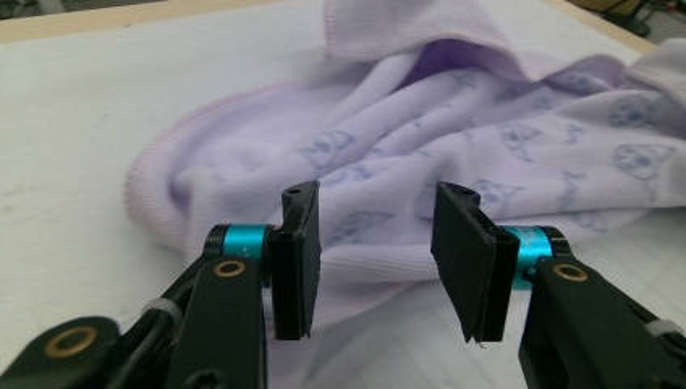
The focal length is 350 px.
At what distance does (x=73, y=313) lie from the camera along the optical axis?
0.399 feet

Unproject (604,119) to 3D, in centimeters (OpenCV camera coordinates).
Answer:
(14.3, -4.1, 19.0)

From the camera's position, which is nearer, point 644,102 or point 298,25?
point 644,102

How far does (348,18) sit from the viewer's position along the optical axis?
0.664 ft

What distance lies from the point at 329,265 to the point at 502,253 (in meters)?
0.057

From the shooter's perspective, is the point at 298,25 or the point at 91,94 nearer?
the point at 91,94

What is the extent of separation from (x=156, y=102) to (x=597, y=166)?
0.236 m

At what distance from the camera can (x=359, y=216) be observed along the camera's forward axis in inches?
5.00

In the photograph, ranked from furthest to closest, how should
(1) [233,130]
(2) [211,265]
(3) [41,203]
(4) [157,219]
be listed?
1. (1) [233,130]
2. (3) [41,203]
3. (4) [157,219]
4. (2) [211,265]

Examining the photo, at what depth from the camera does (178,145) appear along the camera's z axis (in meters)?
0.146

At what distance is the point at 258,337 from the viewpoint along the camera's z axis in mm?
53

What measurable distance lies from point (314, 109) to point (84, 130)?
0.120m

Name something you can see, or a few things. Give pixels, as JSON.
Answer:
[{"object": "garment", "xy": [486, 138]}]

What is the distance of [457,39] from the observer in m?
0.198

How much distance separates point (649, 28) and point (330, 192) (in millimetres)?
2808

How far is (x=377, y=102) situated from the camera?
18.6 cm

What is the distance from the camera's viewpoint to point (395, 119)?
0.180m

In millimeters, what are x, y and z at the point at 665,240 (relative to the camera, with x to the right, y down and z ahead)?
(169, 24, 183)
